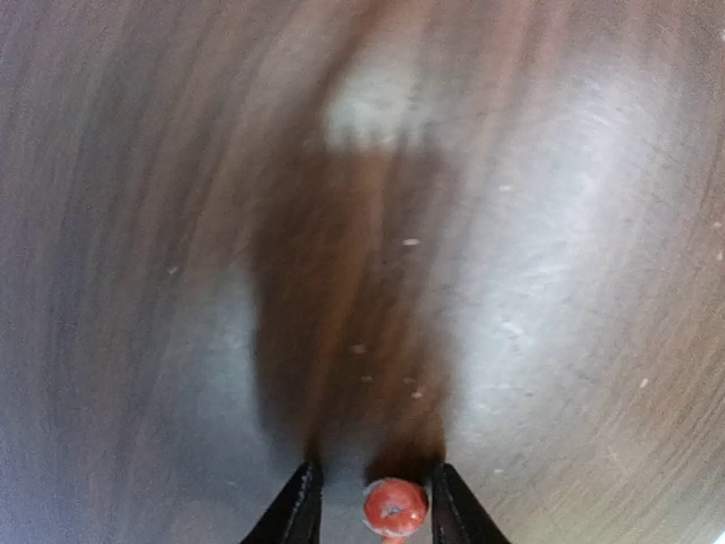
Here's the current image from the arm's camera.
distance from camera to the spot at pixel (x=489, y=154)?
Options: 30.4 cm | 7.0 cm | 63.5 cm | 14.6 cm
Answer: 7.0 cm
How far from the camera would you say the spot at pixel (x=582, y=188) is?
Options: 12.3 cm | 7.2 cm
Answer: 7.2 cm
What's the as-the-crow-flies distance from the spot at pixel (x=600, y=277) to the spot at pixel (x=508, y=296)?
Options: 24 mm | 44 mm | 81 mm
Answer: 24 mm
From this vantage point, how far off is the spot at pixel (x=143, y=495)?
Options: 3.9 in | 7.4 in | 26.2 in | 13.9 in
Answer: 3.9 in
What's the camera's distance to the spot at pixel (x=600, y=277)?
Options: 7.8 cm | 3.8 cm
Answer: 7.8 cm
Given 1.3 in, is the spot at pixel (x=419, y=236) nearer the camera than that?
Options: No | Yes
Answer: No
